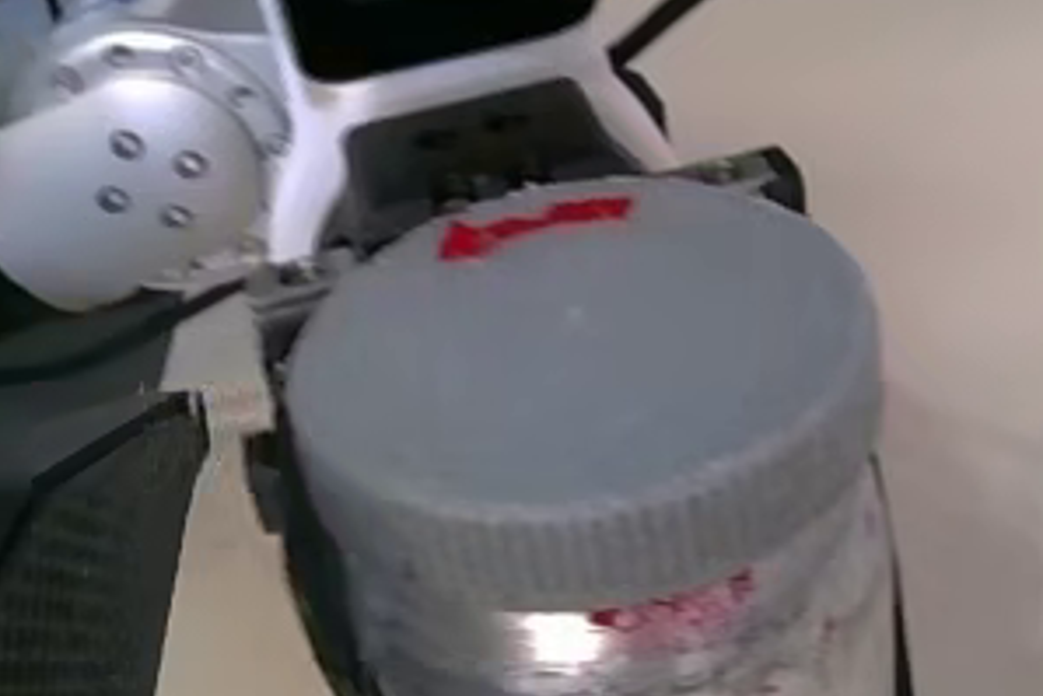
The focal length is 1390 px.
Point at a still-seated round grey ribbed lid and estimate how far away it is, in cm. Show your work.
Location: (586, 393)
Endpoints: (300, 437), (875, 348)
Size in pixels = √((875 - 300)² + (437 - 348)²) = 582 px
True size ≈ 4.6 cm
Depth = focal length · true size / size in pixels = 1390 · 4.6 / 582 = 11.0 cm
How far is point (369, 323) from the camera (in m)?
0.122
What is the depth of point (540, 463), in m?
0.102
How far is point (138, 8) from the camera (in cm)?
26.6
